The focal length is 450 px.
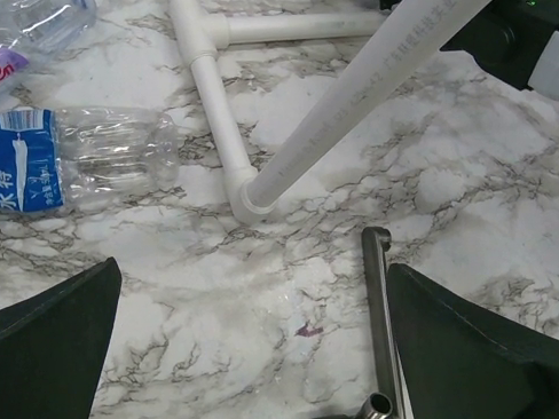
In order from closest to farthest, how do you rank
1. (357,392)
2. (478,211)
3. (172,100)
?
(357,392) → (172,100) → (478,211)

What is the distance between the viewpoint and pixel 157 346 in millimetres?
366

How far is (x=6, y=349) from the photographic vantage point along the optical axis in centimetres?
8.5

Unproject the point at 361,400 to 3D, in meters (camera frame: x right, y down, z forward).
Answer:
(0.075, 0.174, 0.407)

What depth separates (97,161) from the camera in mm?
385

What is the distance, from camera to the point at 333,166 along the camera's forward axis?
475mm

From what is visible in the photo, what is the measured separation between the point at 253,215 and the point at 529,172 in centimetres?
38.7

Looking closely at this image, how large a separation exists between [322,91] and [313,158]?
235 millimetres

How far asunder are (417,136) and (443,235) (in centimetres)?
11.9

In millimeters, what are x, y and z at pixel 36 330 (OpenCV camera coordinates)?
(-53, 26, 96)

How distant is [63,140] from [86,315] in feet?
0.950

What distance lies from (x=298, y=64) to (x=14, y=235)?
330mm

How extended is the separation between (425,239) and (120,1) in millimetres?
402

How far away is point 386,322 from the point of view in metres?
0.415

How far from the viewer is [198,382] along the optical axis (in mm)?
367

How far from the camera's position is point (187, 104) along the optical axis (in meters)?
0.441

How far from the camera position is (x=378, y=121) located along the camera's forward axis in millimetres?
513

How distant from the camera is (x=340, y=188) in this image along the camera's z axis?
1.540 feet

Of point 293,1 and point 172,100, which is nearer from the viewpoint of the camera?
point 172,100

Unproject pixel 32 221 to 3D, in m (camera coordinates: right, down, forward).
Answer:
(-0.203, 0.010, 0.364)

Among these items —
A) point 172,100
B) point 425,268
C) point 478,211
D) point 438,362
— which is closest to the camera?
point 438,362

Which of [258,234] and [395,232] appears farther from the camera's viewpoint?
[395,232]

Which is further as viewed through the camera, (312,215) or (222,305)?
(312,215)
